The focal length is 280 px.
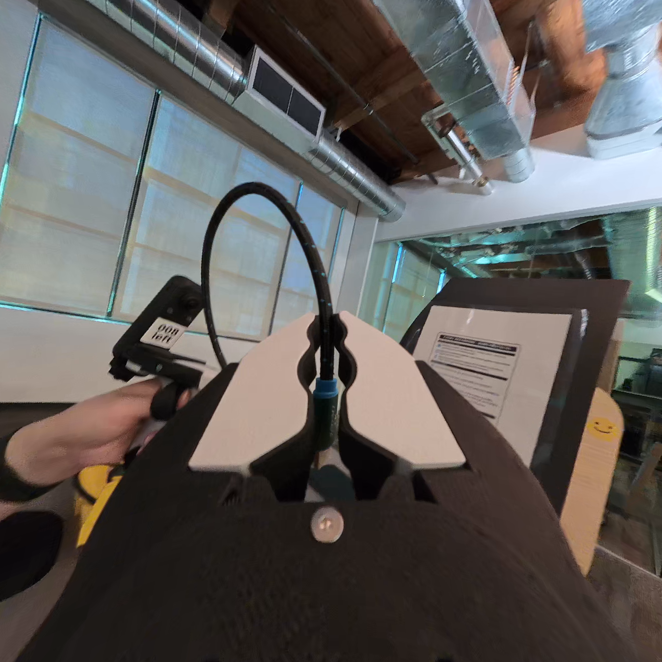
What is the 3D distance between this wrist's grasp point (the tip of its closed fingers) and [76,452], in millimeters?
266

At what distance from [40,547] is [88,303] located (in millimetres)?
2610

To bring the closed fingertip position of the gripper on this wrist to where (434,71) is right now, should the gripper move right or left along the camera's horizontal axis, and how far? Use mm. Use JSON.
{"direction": "right", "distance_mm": 637}

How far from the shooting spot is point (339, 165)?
9.250 ft

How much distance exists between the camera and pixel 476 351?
0.44 meters

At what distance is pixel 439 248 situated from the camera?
4422 mm

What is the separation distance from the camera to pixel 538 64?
2119 millimetres

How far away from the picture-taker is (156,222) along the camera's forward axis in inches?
99.89

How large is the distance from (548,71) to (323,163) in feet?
6.26

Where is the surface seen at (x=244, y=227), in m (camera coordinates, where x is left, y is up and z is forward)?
(0.948, 1.138, 3.062)

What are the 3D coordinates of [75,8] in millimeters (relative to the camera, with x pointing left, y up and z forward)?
(1783, 2248, 1937)

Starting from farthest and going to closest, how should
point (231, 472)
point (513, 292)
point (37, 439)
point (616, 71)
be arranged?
1. point (616, 71)
2. point (513, 292)
3. point (37, 439)
4. point (231, 472)

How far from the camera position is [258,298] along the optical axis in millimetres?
3252

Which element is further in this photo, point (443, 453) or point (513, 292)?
point (513, 292)

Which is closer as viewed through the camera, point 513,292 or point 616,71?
point 513,292

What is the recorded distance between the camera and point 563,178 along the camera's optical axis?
232.2 centimetres

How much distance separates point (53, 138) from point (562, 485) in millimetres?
3316

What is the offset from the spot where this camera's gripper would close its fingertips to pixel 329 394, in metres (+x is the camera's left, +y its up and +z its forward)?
(-0.001, -0.036, -0.018)

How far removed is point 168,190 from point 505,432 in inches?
123.63

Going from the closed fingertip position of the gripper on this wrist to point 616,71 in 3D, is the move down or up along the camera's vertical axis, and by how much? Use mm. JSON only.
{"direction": "up", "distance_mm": 1495}

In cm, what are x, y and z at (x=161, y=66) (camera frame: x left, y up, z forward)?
(139.5, 217.6, 228.7)

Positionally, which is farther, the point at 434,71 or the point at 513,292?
the point at 434,71

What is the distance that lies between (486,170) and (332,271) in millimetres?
2026

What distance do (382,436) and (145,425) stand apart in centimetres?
27.4

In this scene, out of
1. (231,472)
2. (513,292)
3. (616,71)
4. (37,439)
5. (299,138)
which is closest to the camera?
(231,472)

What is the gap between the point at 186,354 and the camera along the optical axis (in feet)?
9.10

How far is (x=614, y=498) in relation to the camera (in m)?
2.37
